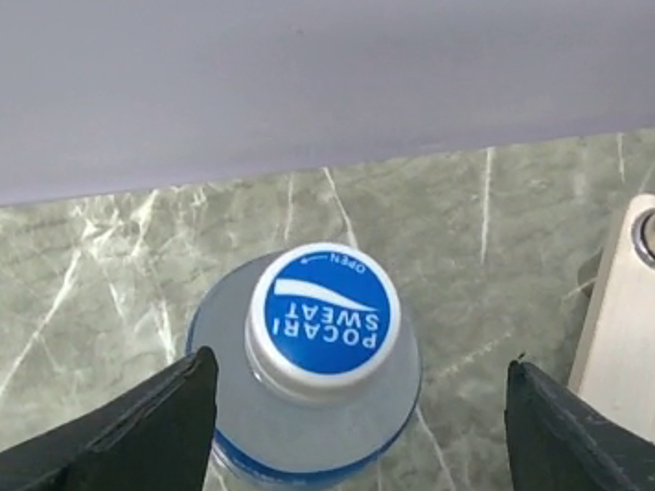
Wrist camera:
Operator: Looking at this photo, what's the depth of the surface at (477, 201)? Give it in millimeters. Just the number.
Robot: 381
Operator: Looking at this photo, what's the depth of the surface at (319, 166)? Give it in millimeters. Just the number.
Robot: 377
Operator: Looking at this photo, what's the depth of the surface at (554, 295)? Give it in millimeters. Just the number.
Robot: 368
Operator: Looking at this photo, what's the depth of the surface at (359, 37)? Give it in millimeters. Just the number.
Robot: 290
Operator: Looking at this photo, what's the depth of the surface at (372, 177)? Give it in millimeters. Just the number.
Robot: 379
